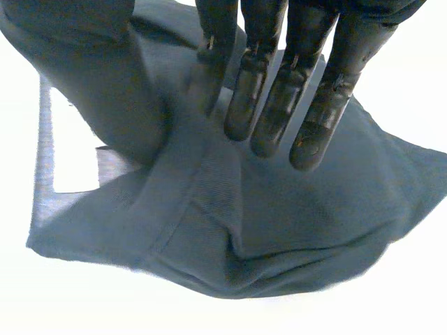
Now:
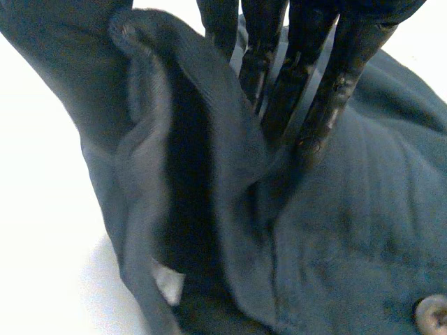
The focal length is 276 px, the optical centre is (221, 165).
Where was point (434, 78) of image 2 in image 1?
out of view
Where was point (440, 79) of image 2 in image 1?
out of view
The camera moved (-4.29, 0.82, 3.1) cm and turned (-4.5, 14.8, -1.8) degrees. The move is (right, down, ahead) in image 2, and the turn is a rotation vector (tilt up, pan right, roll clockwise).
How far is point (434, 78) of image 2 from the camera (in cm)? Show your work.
In image 1: out of view, so can't triangulate
Depth by eye ~ 60.2 cm
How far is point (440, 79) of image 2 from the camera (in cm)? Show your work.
In image 1: out of view, so can't triangulate
Depth by eye ~ 59.8 cm
